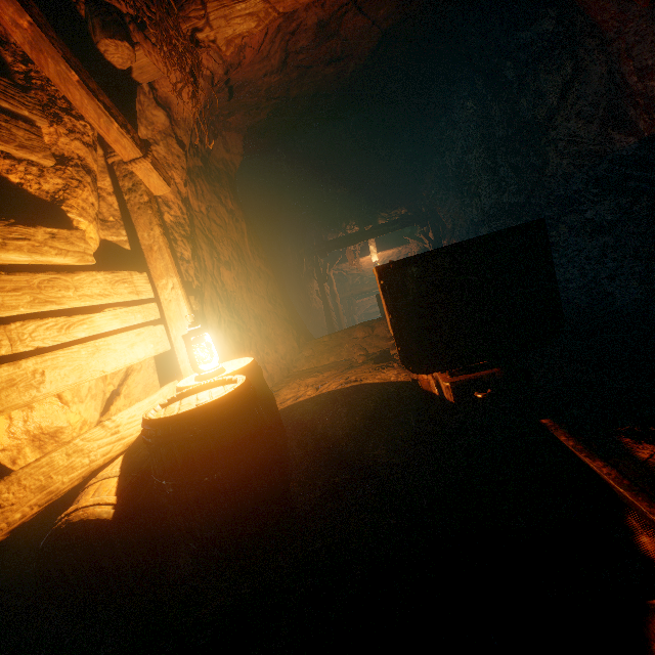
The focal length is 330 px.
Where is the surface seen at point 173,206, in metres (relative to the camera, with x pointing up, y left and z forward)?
(1.45, 1.84, 3.91)

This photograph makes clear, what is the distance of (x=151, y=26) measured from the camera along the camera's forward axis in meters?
2.27

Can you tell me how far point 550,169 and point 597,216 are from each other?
3.41 ft

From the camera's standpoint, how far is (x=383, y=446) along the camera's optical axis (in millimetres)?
2926

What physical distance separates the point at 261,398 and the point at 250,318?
3671 millimetres

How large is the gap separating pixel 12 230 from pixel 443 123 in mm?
8738

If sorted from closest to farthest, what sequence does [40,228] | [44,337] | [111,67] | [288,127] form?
[44,337] → [40,228] → [111,67] → [288,127]

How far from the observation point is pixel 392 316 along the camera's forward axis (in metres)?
2.13

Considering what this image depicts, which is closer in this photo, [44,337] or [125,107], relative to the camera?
[44,337]

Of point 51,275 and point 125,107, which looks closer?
point 51,275

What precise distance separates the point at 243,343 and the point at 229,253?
153 cm

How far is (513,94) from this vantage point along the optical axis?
502 cm

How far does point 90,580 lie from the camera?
1758mm

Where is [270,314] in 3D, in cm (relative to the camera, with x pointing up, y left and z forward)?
(25, 112, 644)

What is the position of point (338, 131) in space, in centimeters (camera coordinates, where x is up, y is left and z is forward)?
(450, -25, 752)

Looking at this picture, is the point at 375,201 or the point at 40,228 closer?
the point at 40,228

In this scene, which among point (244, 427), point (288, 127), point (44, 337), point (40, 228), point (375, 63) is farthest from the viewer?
point (288, 127)

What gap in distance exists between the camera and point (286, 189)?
29.7 feet

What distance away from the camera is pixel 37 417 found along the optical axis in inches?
86.0

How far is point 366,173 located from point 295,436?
7.89m

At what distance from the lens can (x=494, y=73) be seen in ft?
16.7

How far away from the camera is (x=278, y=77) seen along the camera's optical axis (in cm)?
472

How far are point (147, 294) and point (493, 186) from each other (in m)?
6.78
